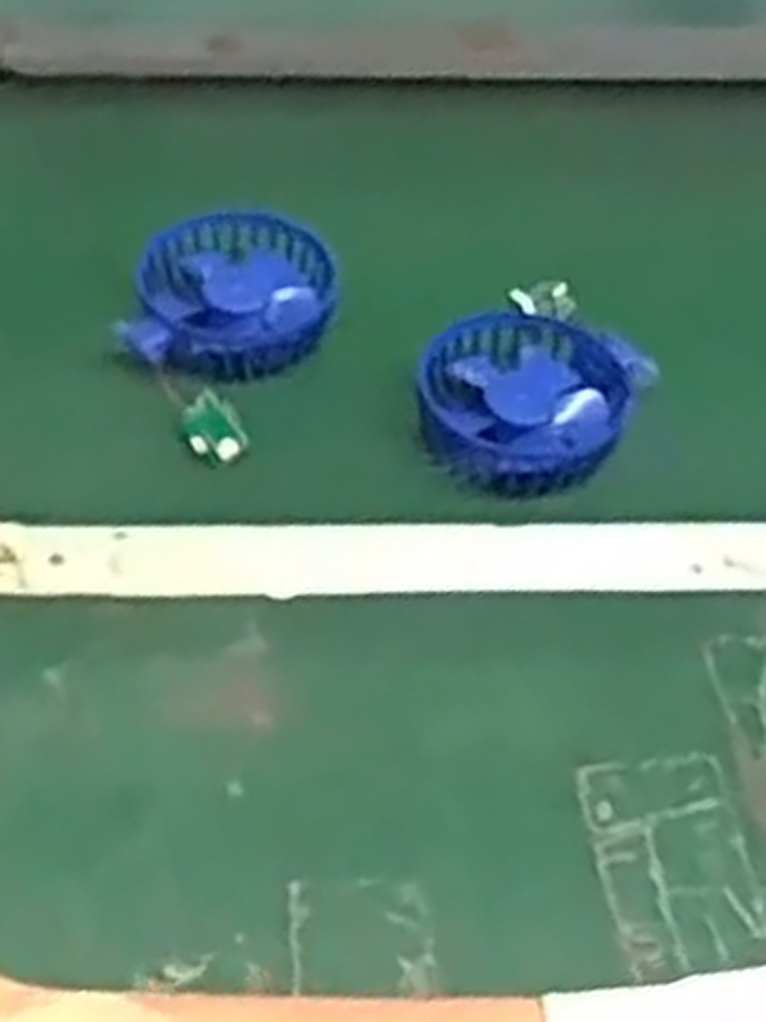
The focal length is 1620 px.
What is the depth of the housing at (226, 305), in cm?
73.1
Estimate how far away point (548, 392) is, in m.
0.677
